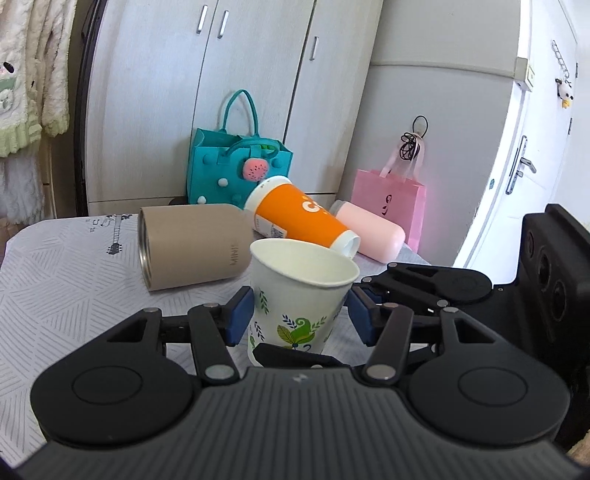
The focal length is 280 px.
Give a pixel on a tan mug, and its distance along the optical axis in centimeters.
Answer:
(192,247), 21.7 centimeters

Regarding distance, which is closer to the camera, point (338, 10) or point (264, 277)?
point (264, 277)

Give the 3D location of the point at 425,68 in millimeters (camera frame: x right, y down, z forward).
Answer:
(481, -600, 831)

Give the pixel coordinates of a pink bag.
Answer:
[391, 199]

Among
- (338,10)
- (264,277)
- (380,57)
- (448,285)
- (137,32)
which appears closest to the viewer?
(264,277)

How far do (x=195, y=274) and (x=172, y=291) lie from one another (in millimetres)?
35

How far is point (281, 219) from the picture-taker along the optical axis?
1.076ft

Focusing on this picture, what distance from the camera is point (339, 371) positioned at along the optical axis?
60 millimetres

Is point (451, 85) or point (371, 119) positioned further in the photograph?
point (371, 119)

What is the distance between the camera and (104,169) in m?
0.683

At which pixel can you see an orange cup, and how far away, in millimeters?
(299,222), 322 millimeters

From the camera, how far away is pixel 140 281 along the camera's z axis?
0.765 feet

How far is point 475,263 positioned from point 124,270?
105.2 centimetres

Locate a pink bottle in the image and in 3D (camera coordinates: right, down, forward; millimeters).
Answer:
[372,233], at (104, 8, 373)

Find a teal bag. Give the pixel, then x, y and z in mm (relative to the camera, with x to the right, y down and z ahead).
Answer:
(229, 166), at (-187, -164, 720)

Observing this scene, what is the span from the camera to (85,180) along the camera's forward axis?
0.662 m

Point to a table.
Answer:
[55,295]

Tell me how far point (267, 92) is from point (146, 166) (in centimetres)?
47.4

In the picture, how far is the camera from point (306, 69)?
0.901 m

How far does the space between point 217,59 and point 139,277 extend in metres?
0.757

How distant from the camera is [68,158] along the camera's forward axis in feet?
2.540

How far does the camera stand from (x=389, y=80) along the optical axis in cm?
99.7

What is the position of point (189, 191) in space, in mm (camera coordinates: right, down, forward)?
(-303, -100, 725)
